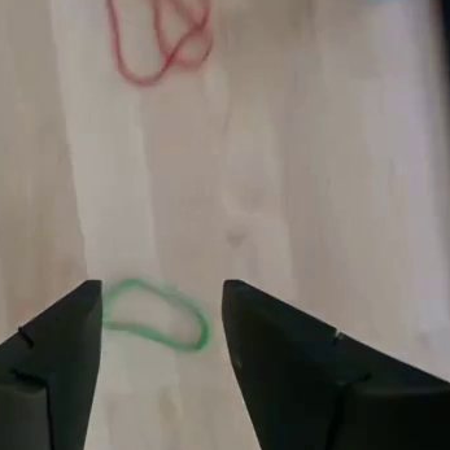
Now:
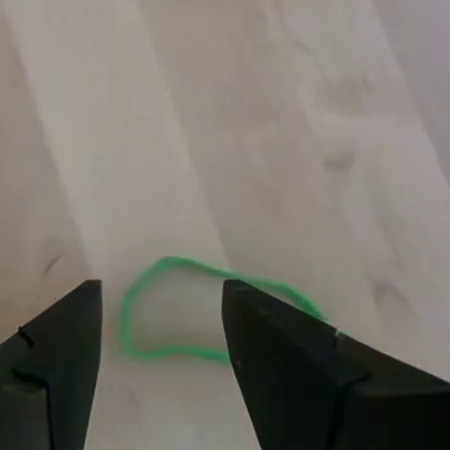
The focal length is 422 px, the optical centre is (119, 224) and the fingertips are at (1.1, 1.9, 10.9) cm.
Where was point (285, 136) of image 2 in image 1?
[209, 216]
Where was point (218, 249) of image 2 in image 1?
[161, 278]
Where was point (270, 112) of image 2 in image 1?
[204, 200]
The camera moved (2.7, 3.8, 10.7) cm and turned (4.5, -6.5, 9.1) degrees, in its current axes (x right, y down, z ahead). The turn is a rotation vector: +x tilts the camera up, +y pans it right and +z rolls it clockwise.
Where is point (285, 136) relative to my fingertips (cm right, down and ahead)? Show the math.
Same point in image 1: (209, 216)
Lens distortion: small
With the camera's turn undone = (209, 216) rotated by (-4.5, 6.5, -9.1) degrees = (261, 231)
Parallax in y = 231 − 136 = 95 px
Pixels from centre = 231 − 224 = 7 px
Depth = (focal length × move down − pixels from centre × move ahead) / parallax = (422 × 3.8 − 7 × 10.7) / 95 = (1603.6 − 74.9) / 95 = 1528.7 / 95 = 16.1 cm
Right of the camera = (x − centre x) × depth / focal length = (285 − 119) × 16.1 / 422 = 6.3 cm
Down from the camera = (y − centre y) × depth / focal length = (136 − 224) × 16.1 / 422 = -3.4 cm
From the fingertips = (right, down, depth) − fingertips = (6.3, -3.4, 16.1) − (1.1, 1.9, 10.9) = (5.2, -5.3, 5.2) cm
Would closing now pinch that exact spot? no
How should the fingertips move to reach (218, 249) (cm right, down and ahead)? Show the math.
Same point in image 1: (161, 278)
Lens distortion: small
With the camera's turn undone = (161, 278) rotated by (-4.5, 6.5, -9.1) degrees = (222, 302)
Parallax in y = 302 − 249 = 53 px
Pixels from centre = 302 − 224 = 78 px
Depth = (focal length × move down − pixels from centre × move ahead) / parallax = (422 × 3.8 − 78 × 10.7) / 53 = (1603.6 − 834.6) / 53 = 769 / 53 = 14.5 cm
Right of the camera = (x − centre x) × depth / focal length = (218 − 119) × 14.5 / 422 = 3.4 cm
Down from the camera = (y − centre y) × depth / focal length = (249 − 224) × 14.5 / 422 = 0.9 cm
From the fingertips = (right, down, depth) − fingertips = (3.4, 0.9, 14.5) − (1.1, 1.9, 10.9) = (2.3, -1.0, 3.6) cm
Would closing now pinch that exact spot? no
